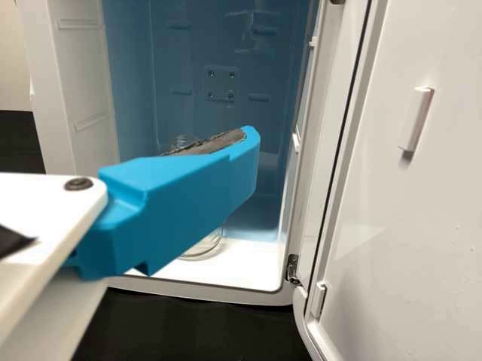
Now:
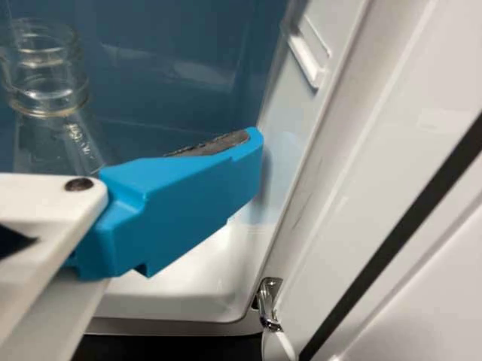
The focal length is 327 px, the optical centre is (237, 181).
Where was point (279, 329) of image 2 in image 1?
[299, 283]
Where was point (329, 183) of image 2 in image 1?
[308, 193]
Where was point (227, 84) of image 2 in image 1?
[273, 163]
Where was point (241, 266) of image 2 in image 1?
[280, 261]
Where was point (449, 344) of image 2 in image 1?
[349, 244]
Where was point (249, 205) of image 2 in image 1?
[283, 224]
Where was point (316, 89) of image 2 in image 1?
[297, 155]
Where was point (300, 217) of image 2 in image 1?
[300, 215]
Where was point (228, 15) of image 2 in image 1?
[271, 125]
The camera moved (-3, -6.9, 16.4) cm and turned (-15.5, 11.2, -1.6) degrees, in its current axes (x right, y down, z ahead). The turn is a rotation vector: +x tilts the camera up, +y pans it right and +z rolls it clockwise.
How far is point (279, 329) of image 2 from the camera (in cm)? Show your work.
In image 1: (299, 283)
Lens distortion: small
Without the rotation = (299, 283) rotated by (15.5, -11.2, 1.6) degrees = (231, 191)
Disparity in y = 191 − 329 = -138 px
Pixels from centre = 191 − 181 = 10 px
Depth = (focal length × move down − pixels from centre × move ahead) ÷ disparity = (327 × (-6.9) − 10 × 16.4) ÷ (-138) = (-2256.3 − 164) ÷ (-138) = -2420.3 ÷ (-138) = 17.5 cm
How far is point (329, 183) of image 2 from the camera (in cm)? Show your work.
In image 1: (308, 193)
Lens distortion: small
Without the rotation = (308, 193) rotated by (15.5, -11.2, 1.6) degrees = (244, 105)
Disparity in x = 244 − 329 = -85 px
Pixels from centre = 244 − 237 = 7 px
Depth = (focal length × move right − pixels from centre × move ahead) ÷ disparity = (327 × (-3) − 7 × 16.4) ÷ (-85) = (-981 − 114.8) ÷ (-85) = -1095.8 ÷ (-85) = 12.9 cm
